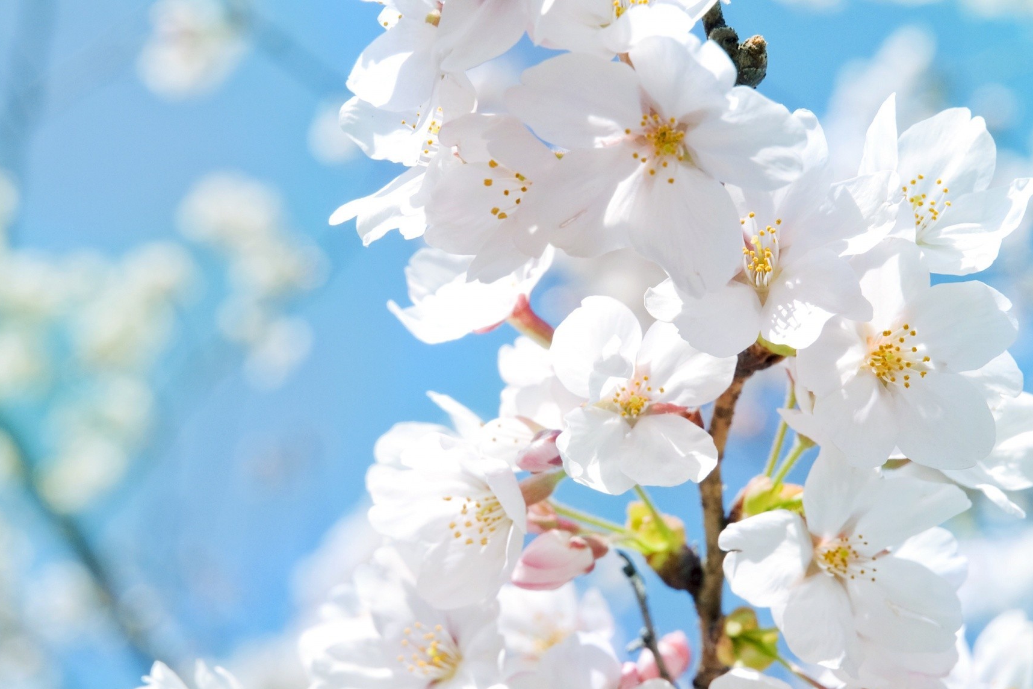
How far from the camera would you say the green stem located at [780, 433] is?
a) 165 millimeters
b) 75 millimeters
a
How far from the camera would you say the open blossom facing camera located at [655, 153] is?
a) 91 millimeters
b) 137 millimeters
b
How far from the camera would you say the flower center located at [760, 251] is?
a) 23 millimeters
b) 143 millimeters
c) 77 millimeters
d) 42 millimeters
b
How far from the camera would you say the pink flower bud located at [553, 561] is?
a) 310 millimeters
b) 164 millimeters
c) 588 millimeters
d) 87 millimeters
b
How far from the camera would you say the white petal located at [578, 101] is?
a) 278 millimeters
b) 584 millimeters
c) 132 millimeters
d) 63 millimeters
c
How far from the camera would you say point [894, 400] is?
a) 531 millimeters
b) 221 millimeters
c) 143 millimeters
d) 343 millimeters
c
